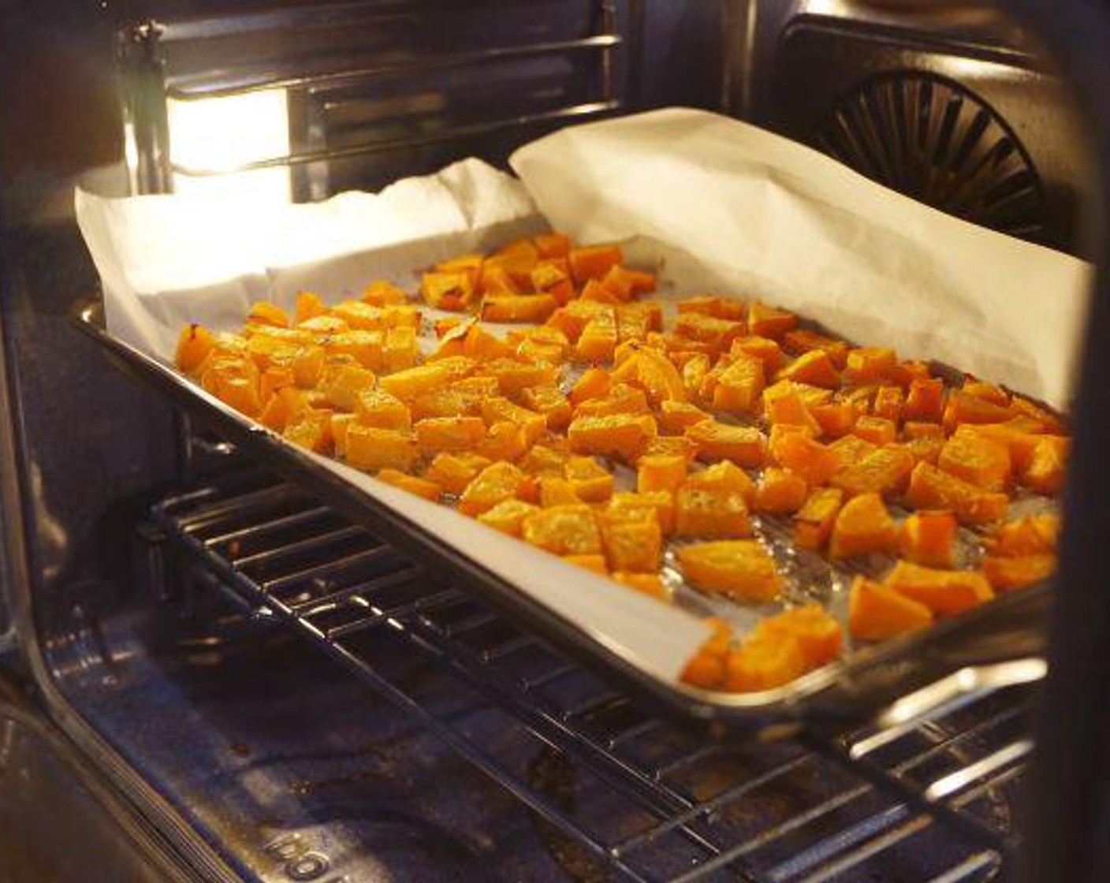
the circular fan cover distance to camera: 105.7 cm
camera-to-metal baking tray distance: 77.3 cm
